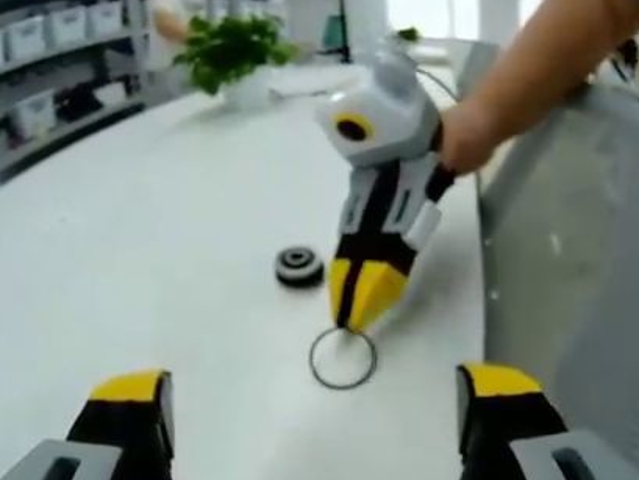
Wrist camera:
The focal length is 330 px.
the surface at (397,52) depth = 19 cm
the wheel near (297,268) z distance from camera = 28 cm
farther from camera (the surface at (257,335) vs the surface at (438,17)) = the surface at (438,17)
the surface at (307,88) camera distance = 111 cm
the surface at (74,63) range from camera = 186 cm
